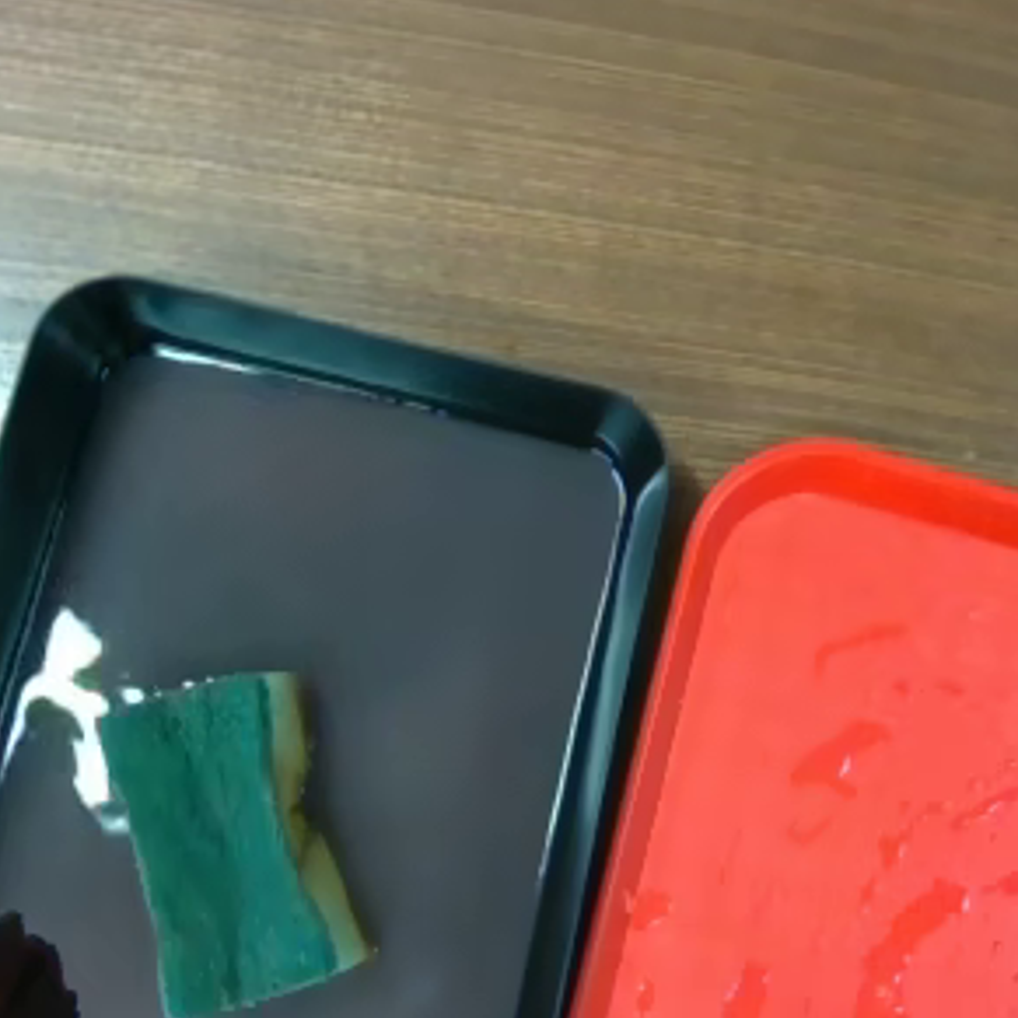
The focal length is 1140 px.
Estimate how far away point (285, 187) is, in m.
0.374
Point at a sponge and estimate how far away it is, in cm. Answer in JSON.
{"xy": [232, 841], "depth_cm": 31.4}
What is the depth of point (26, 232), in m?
0.360
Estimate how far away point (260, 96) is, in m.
0.377
